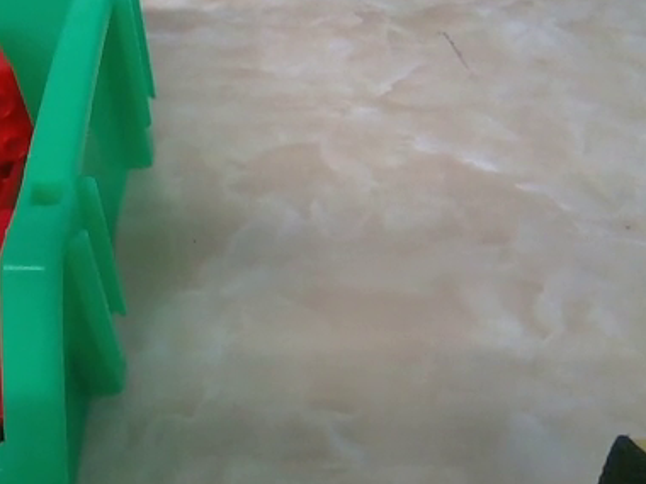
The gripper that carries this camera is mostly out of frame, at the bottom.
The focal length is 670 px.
**If I wanted my jaws lined up with the green bin at [63, 233], how far would I slide sideways? Report lengths in centimeters.**
Left by 4.0 cm

**Along the line the hand is pointing, how far ahead of the fingertips does the green bin at [63, 233] lie? Report lengths in centimeters.**
About 4.2 cm

